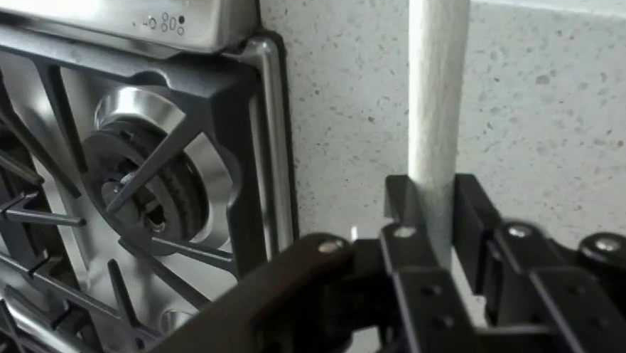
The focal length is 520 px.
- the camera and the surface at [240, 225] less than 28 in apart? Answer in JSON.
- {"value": true}
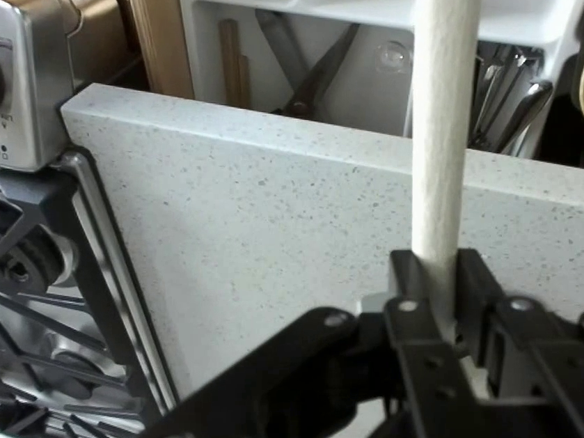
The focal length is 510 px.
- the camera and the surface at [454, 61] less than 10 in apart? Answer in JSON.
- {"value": true}
